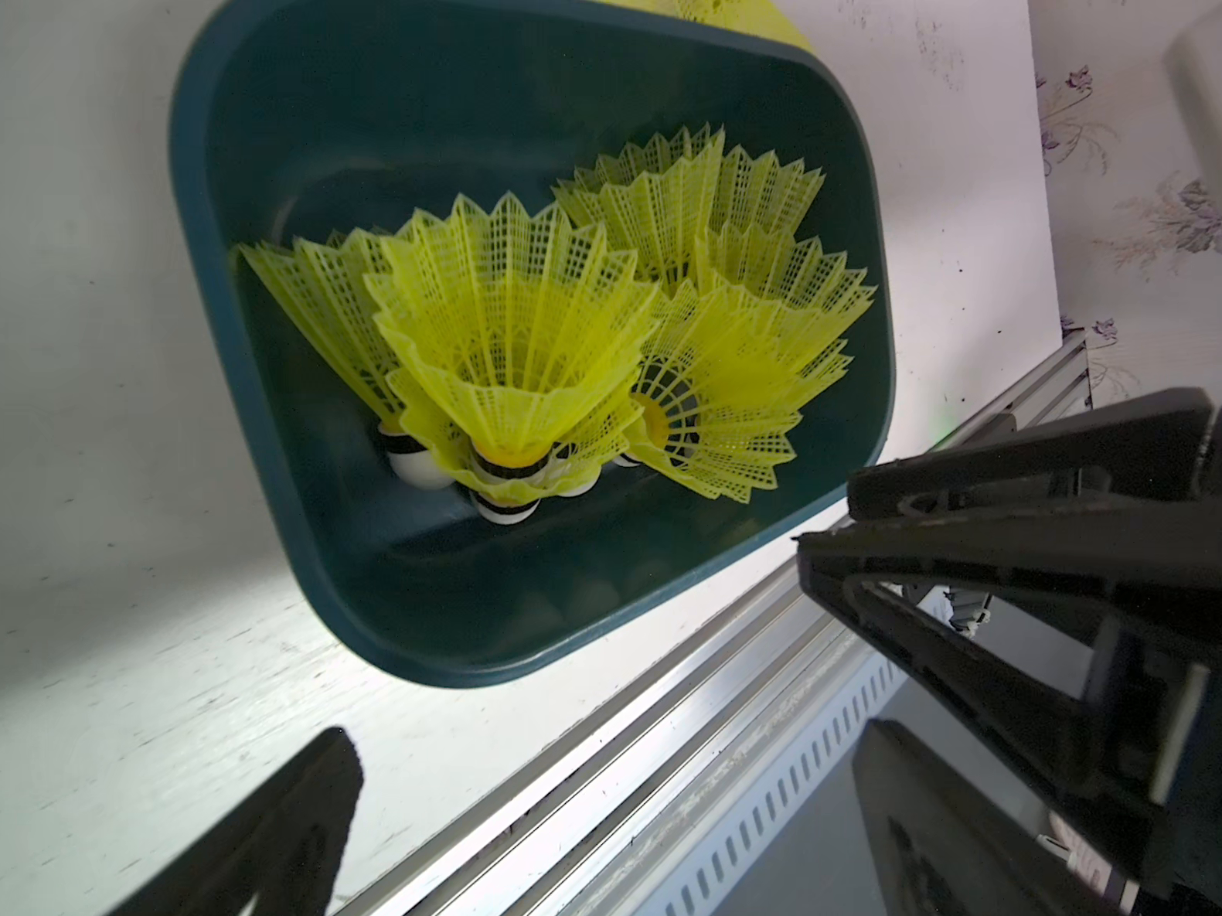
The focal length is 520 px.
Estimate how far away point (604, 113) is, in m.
0.19
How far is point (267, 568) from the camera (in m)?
0.16
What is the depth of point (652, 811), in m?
0.25
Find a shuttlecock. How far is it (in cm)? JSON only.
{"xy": [517, 311], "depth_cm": 14.7}
